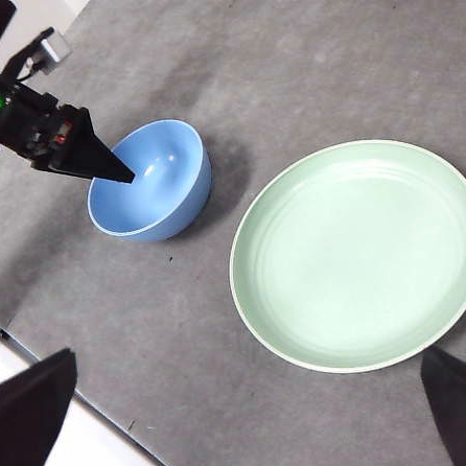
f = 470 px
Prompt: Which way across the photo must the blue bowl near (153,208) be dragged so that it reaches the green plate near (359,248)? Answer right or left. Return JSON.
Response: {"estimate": "right"}

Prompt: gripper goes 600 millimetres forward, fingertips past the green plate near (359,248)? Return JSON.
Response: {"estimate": true}

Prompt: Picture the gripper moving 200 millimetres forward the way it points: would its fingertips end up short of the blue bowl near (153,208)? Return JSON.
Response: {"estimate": true}

